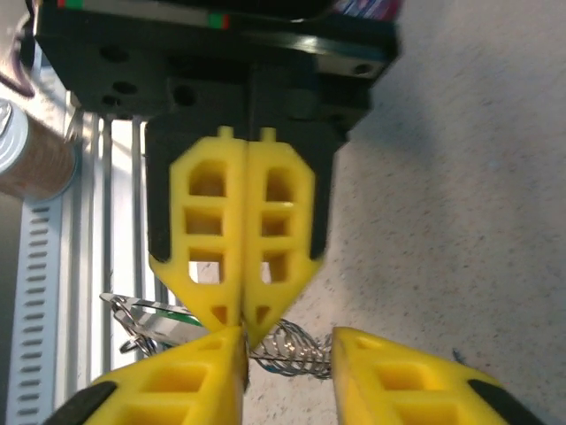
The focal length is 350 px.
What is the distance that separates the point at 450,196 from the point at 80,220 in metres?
0.35

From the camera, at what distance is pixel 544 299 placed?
28.9 centimetres

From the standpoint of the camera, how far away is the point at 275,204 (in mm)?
98

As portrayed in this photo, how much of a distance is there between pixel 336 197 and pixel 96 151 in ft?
0.79

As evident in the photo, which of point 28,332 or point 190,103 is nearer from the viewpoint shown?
point 190,103

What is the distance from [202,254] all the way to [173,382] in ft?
0.12

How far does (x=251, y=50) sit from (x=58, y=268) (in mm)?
312

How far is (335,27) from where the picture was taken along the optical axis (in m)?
0.10

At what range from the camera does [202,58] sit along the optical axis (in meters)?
0.09

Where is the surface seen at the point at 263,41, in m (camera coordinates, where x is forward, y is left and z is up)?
(0.096, 0.006, 0.048)

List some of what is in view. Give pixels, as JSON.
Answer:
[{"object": "keyring", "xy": [149, 319]}]

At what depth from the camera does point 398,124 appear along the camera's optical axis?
335 mm

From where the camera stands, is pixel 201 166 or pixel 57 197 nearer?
pixel 201 166

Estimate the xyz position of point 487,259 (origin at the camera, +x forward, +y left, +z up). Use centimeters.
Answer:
(29.9, -17.7, -3.8)

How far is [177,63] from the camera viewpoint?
9.4 cm

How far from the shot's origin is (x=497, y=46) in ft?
1.16

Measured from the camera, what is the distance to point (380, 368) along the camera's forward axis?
7.0cm
